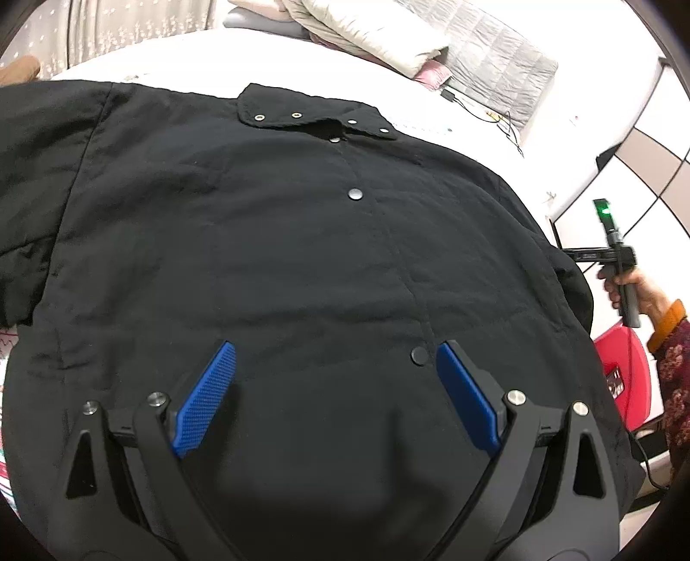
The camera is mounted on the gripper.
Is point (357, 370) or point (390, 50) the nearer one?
Point (357, 370)
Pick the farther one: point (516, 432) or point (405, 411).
Point (405, 411)
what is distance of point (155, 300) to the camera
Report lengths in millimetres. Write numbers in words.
One hundred thirty-nine millimetres
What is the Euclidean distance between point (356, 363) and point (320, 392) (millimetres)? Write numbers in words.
Thirty-one millimetres
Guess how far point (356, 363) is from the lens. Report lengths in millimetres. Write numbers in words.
One hundred sixty-four millimetres
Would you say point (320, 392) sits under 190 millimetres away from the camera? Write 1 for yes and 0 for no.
1
